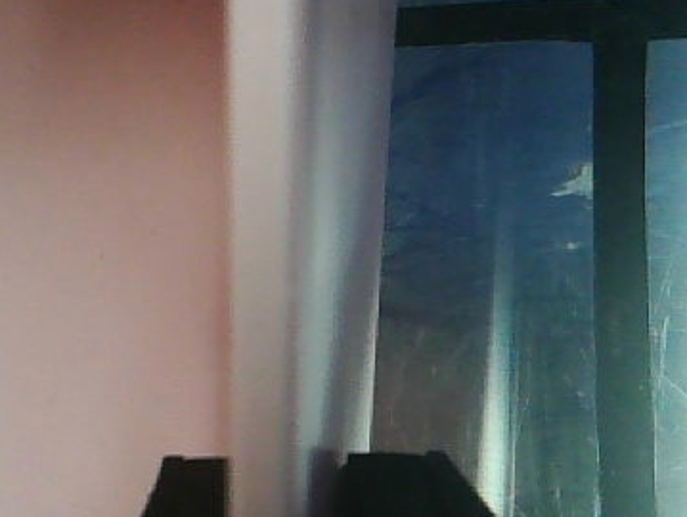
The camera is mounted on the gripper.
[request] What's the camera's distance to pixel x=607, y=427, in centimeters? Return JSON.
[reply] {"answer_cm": 28.4}
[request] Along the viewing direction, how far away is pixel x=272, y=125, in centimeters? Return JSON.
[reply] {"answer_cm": 7.6}
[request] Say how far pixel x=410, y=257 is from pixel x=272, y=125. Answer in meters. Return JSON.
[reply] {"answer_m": 0.237}
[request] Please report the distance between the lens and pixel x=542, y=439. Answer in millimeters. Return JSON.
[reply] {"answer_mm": 285}
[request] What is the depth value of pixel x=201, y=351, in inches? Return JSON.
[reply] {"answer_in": 7.2}
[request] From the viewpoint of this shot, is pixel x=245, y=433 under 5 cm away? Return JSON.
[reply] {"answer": false}
